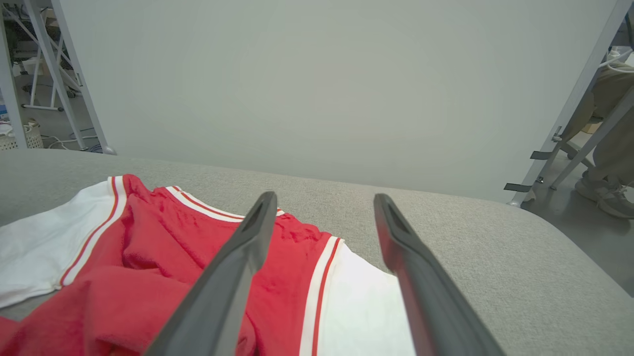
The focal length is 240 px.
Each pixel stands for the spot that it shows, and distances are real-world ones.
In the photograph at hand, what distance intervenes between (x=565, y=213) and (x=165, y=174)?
5.075ft

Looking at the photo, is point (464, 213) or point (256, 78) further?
point (256, 78)

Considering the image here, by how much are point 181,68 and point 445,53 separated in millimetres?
591

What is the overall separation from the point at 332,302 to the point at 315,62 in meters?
0.480

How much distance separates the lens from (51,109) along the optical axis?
1713 millimetres

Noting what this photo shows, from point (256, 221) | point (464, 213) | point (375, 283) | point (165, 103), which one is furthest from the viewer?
point (165, 103)

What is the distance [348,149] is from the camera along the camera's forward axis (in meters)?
0.617

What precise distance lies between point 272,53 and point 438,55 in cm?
34.7

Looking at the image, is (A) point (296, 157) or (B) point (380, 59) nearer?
(B) point (380, 59)

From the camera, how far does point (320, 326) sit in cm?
18.7

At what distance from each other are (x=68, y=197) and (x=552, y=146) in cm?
90.3

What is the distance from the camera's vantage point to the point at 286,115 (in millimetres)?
596

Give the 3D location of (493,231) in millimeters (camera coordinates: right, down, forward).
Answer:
(238, 74, 323)

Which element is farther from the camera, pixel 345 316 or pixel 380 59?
pixel 380 59

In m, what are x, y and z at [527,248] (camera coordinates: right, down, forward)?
(0.268, 0.091, 0.300)

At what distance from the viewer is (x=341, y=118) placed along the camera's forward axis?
58.1cm

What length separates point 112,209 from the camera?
0.277 metres

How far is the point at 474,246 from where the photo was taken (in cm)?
29.1

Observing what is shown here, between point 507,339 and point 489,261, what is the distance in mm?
94

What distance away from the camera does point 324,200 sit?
0.355 metres

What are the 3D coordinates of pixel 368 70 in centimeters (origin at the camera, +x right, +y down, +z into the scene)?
(11.2, -22.8, 52.1)

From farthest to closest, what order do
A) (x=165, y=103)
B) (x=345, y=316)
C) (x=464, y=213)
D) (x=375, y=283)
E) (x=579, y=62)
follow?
(x=165, y=103), (x=579, y=62), (x=464, y=213), (x=375, y=283), (x=345, y=316)

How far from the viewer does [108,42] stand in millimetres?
568
